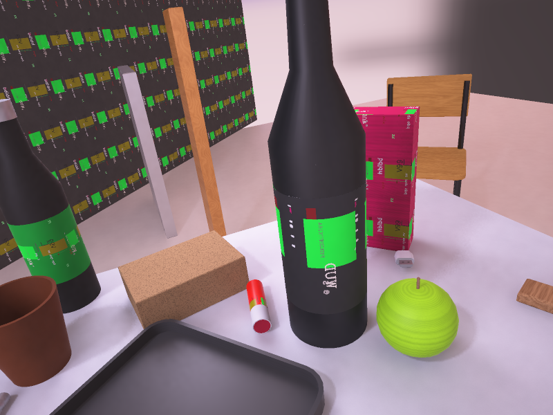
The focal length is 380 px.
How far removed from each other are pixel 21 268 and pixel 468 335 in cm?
270.3

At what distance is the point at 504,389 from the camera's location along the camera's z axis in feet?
0.964

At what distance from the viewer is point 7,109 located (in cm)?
36.2

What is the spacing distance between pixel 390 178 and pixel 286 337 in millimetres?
209

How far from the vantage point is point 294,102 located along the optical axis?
27.1 cm

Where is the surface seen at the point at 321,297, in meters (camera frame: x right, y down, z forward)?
(0.038, 0.075, 0.323)

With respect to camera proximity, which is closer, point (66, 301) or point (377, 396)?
point (377, 396)

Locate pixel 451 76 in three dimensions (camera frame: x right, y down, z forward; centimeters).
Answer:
(90.5, -67.7, 198.8)

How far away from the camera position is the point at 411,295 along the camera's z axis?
311 millimetres

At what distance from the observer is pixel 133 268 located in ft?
1.398

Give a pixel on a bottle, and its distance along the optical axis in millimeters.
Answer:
[42,218], 390 millimeters

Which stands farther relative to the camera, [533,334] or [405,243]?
[405,243]

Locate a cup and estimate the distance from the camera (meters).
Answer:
(34, 333), 0.325 meters

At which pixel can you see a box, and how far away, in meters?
(184, 278), 0.397 meters

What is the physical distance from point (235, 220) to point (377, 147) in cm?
226.2

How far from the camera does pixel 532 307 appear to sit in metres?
0.366

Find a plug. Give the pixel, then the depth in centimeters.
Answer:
(404, 259), 44.3 centimeters

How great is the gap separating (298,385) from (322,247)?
0.116m

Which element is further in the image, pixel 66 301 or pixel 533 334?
pixel 66 301

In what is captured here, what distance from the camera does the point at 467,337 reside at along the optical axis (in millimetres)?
342

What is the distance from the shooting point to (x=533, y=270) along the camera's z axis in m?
0.413
